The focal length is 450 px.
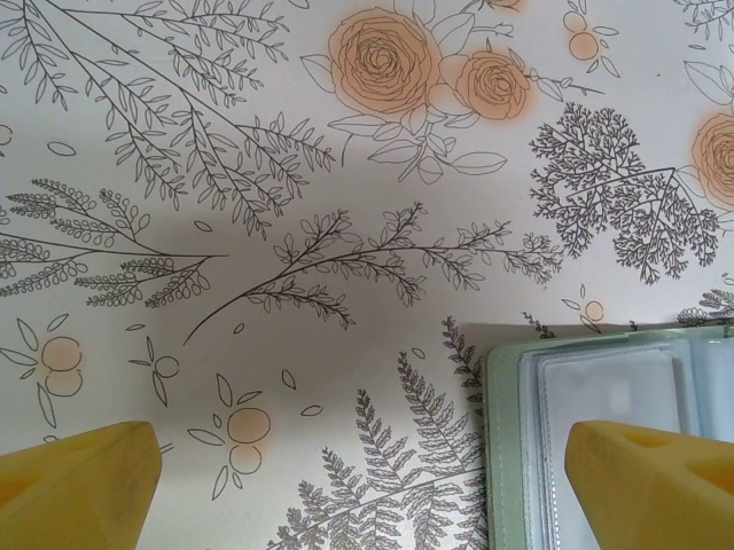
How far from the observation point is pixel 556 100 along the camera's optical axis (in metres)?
0.167

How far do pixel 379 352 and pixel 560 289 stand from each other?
0.229 feet

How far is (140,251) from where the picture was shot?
13.6 cm

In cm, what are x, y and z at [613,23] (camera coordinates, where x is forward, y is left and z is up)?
(17.5, -9.6, 10.0)

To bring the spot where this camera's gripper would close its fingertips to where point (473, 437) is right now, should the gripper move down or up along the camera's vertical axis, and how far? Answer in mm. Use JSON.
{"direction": "down", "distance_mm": 20}

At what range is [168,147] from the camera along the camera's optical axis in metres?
0.140

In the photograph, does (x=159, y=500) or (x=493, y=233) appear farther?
(x=493, y=233)

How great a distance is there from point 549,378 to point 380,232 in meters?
0.073

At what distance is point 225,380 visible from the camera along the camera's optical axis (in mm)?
137

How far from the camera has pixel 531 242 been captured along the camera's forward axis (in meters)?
0.160

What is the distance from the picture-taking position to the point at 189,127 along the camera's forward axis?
0.465 feet

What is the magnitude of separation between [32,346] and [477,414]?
13.8 centimetres

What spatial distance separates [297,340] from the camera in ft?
0.465

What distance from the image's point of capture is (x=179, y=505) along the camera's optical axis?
13.1cm

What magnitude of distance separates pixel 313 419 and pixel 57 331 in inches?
3.15

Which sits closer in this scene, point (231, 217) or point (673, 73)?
point (231, 217)

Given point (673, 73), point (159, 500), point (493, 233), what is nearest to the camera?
point (159, 500)

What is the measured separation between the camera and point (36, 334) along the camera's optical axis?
12.8 centimetres

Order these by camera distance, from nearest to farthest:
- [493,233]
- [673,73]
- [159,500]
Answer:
[159,500], [493,233], [673,73]

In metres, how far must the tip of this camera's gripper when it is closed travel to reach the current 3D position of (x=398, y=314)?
0.059

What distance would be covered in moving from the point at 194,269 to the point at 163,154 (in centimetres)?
3.8

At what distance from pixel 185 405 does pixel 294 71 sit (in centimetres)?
11.3

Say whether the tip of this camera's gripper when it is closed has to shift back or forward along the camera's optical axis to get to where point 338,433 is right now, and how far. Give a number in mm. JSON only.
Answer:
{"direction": "forward", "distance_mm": 48}

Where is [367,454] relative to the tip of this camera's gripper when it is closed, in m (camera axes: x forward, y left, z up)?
(0.049, 0.003, -0.023)

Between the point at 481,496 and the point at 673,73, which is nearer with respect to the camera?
the point at 481,496

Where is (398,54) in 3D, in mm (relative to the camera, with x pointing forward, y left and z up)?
(157, -10, 78)

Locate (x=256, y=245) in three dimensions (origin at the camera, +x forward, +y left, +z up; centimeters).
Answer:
(14.2, 3.6, 1.0)
